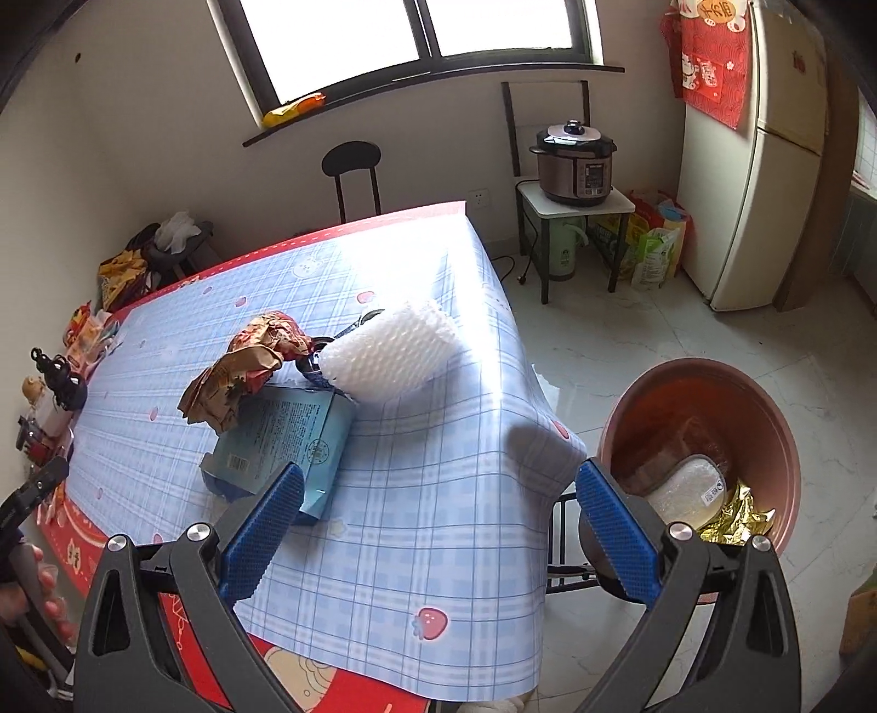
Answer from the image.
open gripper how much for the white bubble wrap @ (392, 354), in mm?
70 millimeters wide.
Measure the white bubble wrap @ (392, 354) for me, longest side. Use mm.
around 118 millimeters
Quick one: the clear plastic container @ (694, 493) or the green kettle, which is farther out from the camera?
Looks like the green kettle.
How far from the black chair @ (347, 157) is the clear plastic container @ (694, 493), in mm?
They're about 1289 millimeters apart.
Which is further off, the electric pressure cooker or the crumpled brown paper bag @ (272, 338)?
The electric pressure cooker is further away.
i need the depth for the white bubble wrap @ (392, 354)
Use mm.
The white bubble wrap @ (392, 354) sits about 281 millimeters away.
